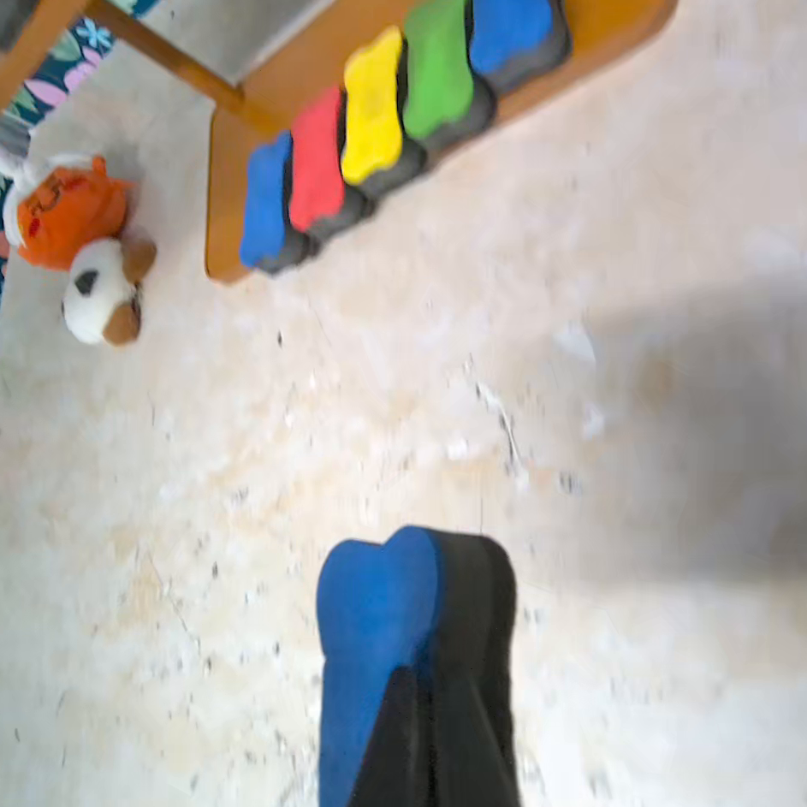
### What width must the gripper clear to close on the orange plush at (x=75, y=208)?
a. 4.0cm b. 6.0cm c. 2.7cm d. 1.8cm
b

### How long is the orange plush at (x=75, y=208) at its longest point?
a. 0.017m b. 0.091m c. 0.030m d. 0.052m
b

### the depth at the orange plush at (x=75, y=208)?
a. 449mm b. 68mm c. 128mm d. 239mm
a

